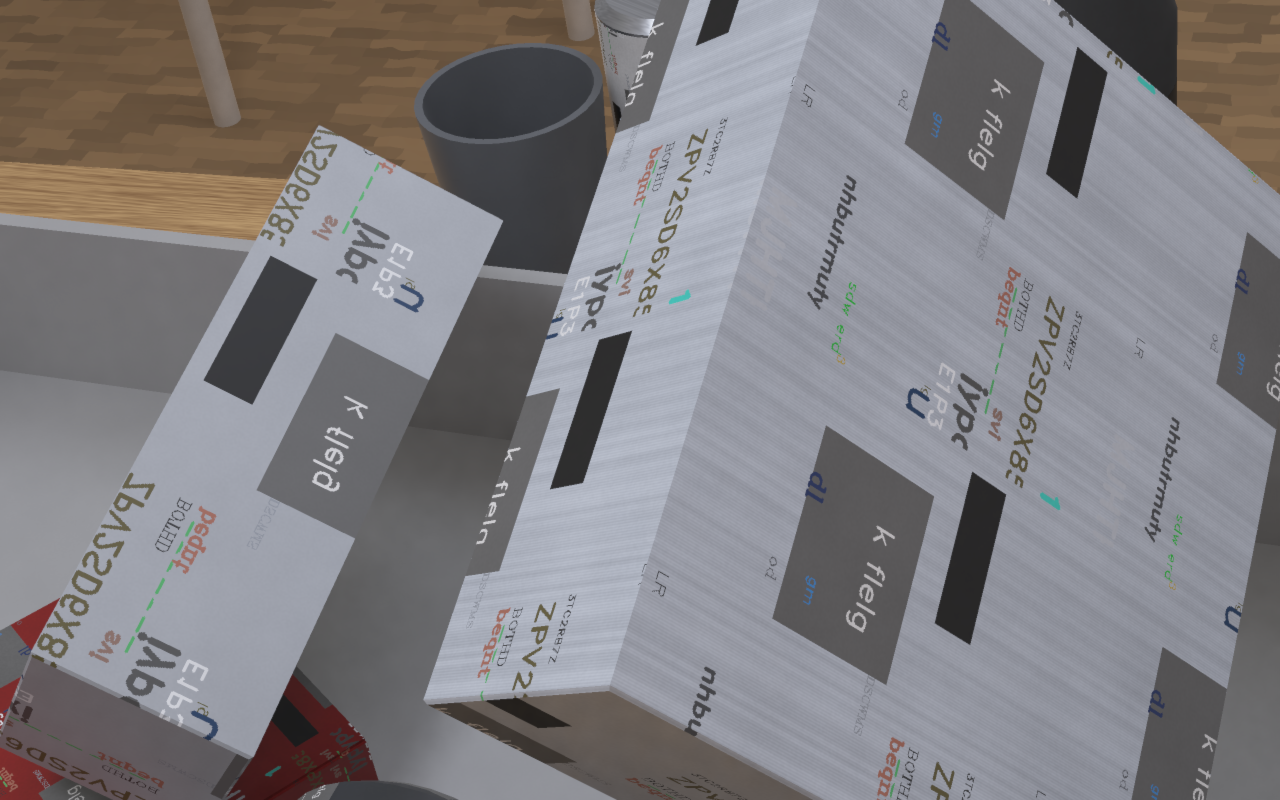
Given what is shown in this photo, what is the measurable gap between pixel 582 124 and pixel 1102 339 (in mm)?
291

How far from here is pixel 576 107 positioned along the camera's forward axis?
32.09 inches

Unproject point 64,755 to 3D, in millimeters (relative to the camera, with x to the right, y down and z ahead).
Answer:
(-159, 98, 625)

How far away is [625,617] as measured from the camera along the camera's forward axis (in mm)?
426

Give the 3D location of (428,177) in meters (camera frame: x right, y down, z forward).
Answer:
(-0.206, -0.217, 2.211)

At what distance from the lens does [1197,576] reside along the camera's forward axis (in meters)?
0.533

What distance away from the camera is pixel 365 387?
0.650 meters

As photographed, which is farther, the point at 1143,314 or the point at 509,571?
the point at 1143,314

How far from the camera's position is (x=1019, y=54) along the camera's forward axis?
1.705 feet

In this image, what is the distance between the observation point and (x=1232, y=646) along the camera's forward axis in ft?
1.762

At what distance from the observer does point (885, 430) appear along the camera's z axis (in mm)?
474

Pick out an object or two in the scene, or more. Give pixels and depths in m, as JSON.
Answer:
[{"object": "box", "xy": [251, 485], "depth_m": 0.623}]

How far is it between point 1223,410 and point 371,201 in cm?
26.5

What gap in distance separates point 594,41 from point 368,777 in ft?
5.808

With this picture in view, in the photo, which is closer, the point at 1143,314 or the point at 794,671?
the point at 794,671

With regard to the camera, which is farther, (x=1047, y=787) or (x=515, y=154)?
(x=515, y=154)

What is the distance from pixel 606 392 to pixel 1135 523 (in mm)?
134

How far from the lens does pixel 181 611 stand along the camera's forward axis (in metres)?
0.599
